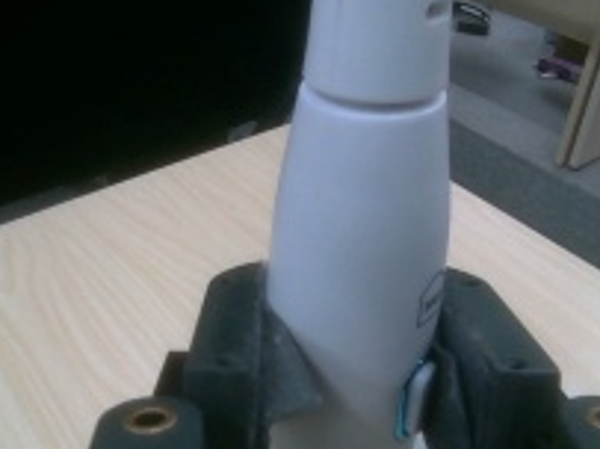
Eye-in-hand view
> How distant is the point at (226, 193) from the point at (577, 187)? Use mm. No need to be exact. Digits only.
1412
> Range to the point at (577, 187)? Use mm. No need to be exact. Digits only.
1713
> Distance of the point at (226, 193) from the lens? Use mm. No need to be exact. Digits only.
545
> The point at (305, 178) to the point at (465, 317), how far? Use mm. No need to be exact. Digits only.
29
